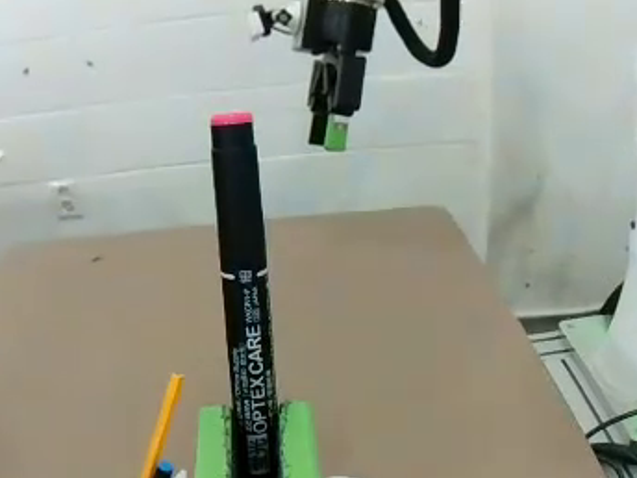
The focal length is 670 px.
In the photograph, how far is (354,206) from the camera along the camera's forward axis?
189.1 cm

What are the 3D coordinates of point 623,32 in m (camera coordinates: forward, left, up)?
(1.705, -0.869, 0.577)

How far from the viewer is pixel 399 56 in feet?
5.65

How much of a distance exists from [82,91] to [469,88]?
1039 millimetres

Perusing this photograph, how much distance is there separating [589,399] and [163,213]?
137.6 cm

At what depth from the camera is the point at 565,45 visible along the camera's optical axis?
1.70 m

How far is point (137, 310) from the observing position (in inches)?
26.81

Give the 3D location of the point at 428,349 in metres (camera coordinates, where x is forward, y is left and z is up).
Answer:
(0.610, -0.103, -0.100)

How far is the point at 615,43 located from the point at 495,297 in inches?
53.72

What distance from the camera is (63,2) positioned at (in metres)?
1.57

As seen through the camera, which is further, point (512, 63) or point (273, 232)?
point (512, 63)

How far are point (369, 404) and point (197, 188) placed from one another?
136.8 cm

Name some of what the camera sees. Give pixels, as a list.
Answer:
- orange pencil (156, 451)

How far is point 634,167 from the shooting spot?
1.87 m

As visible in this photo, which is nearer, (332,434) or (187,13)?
(332,434)

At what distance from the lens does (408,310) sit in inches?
26.26

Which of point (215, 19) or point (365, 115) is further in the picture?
point (365, 115)

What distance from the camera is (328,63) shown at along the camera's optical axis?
0.74 metres
